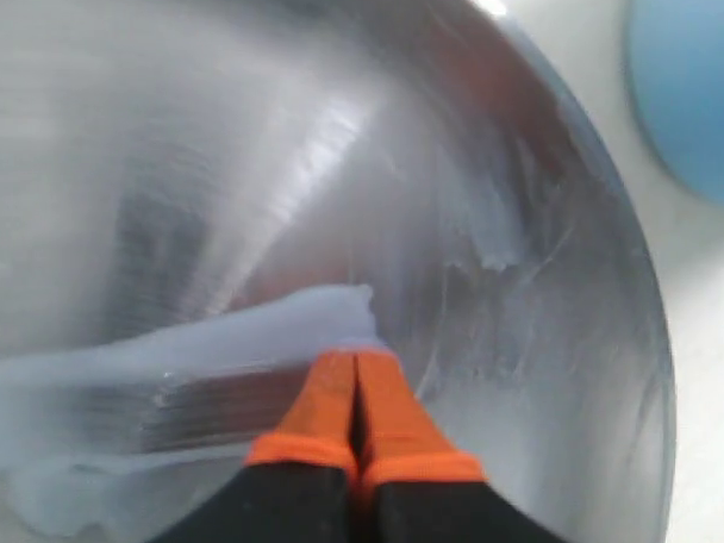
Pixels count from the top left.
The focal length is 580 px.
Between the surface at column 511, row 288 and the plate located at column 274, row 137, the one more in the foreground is the plate located at column 274, row 137.
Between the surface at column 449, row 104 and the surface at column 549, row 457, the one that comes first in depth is the surface at column 449, row 104.
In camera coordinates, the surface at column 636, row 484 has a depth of 15.2cm.
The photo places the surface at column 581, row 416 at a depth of 14.6cm.
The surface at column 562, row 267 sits 13.7cm from the camera.
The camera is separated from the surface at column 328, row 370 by 10.6cm.
